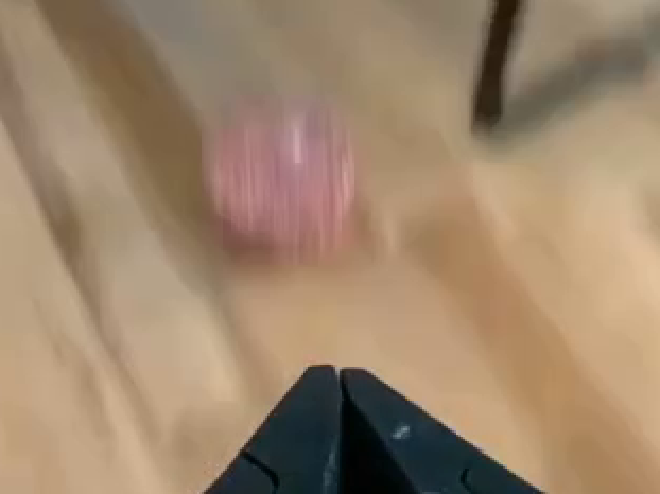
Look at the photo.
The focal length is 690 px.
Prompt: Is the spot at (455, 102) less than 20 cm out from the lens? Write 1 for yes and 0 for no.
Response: 0

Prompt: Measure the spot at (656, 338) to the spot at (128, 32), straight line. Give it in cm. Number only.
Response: 29.5

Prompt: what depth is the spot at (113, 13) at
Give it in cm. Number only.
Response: 38.0

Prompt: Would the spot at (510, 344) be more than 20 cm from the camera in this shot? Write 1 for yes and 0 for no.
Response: 1

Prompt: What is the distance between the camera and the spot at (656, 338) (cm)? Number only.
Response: 27.3

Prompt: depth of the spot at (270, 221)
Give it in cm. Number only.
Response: 26.5

